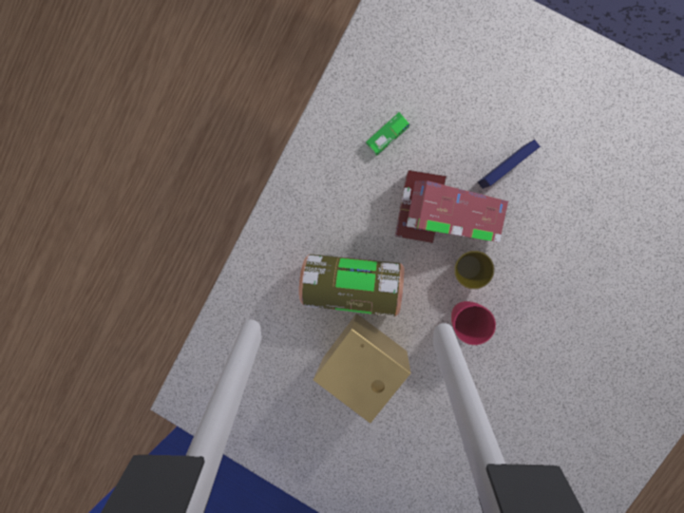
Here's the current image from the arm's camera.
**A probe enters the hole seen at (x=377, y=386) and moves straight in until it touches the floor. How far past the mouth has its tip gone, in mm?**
7

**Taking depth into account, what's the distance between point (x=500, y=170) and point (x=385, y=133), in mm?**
143

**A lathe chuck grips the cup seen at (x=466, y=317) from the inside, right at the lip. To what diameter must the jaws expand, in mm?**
44

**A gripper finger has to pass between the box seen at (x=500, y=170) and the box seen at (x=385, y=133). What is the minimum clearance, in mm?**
109

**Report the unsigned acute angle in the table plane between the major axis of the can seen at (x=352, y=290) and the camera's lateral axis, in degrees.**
5

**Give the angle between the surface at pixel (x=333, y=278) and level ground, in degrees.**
18

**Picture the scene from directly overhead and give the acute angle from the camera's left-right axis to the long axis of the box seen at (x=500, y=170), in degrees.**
39

